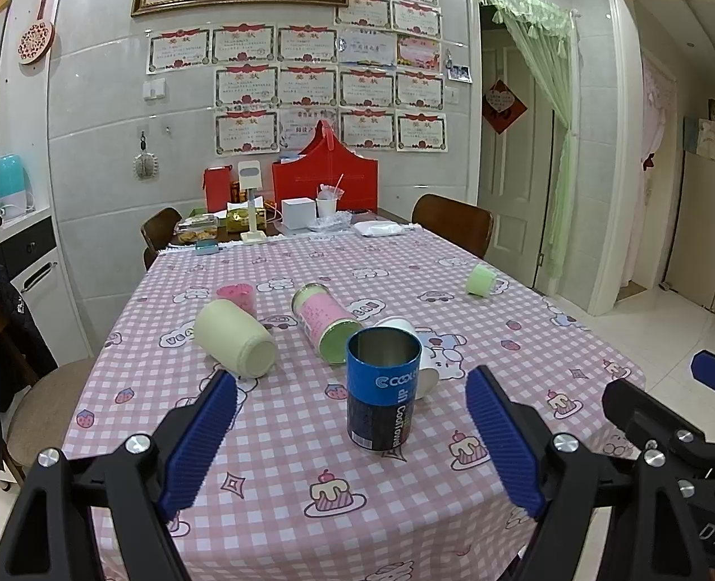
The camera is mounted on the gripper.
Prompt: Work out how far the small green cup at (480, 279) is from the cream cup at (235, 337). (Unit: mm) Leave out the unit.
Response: 447

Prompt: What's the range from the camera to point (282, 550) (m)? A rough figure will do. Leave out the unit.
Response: 0.22

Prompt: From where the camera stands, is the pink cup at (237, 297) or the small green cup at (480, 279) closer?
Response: pink cup

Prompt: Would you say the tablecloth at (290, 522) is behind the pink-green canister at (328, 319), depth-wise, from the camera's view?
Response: no

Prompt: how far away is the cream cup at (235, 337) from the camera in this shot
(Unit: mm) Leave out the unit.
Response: 398

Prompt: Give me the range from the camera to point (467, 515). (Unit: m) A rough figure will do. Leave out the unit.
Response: 0.26

